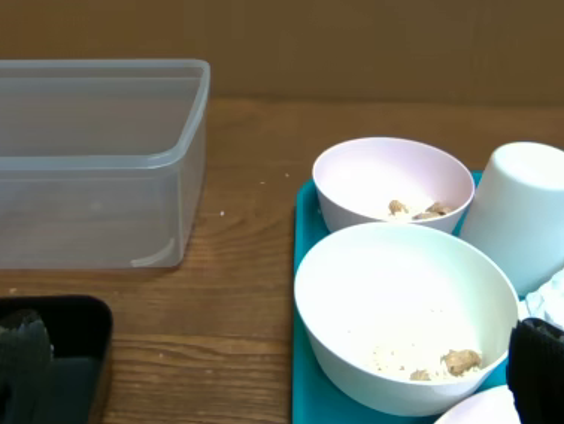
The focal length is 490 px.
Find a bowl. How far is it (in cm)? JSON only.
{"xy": [387, 273], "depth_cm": 30.3}
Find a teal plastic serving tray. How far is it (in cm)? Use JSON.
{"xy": [333, 409], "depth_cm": 25.3}
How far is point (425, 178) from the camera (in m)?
0.402
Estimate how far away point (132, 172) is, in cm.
29.1
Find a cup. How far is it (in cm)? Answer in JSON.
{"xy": [522, 218], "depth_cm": 30.2}
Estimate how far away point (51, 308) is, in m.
0.266
